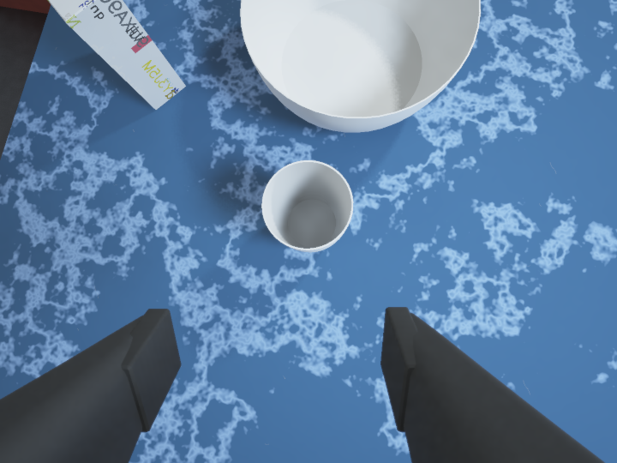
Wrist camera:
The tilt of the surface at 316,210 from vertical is 90°.
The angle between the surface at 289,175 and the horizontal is 89°.
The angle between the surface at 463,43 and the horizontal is 80°.
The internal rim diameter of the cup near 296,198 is 6.3 centimeters.
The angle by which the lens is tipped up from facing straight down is 8°.
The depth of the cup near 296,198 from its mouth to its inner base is 8.7 centimeters.
